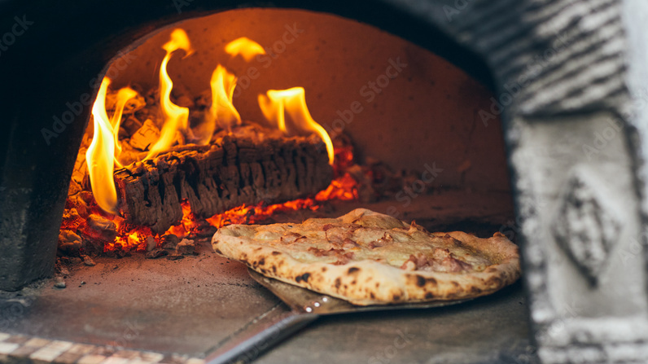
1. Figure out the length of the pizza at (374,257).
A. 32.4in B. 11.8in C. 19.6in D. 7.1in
B
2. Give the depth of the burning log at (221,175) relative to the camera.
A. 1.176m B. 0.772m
A
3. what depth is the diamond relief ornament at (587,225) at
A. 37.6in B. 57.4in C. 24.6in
C
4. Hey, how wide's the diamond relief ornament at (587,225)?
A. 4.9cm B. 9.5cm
A
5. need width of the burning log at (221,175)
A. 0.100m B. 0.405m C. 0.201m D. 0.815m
A
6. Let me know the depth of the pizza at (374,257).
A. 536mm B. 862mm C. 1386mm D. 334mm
B
